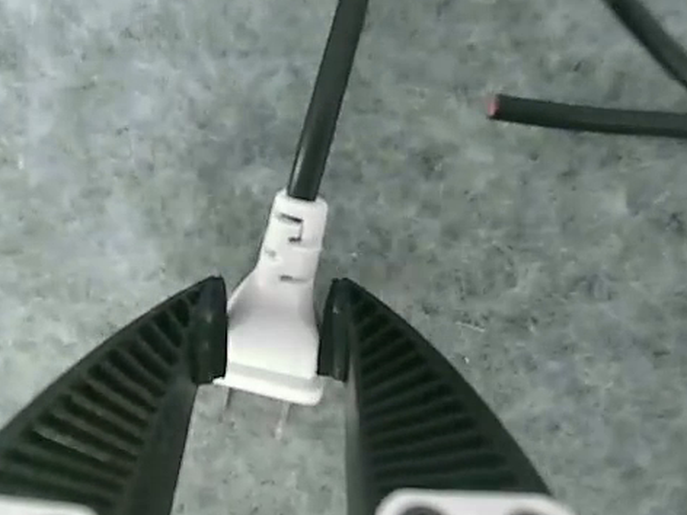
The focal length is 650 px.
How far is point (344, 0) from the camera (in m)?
0.12
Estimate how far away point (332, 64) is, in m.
0.12
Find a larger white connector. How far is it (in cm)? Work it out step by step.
Location: (271, 309)
Endpoints: (267, 396), (297, 199)
Apparent size = sqrt((297 - 267)**2 + (396 - 199)**2) = 199 px
True size ~ 3.8 cm
Depth = focal length * true size / apparent size = 650 * 3.8 / 199 = 12.4 cm
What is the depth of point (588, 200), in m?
0.12
